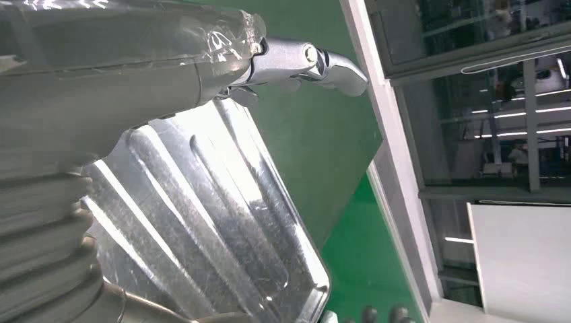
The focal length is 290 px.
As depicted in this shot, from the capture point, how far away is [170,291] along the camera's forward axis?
233mm
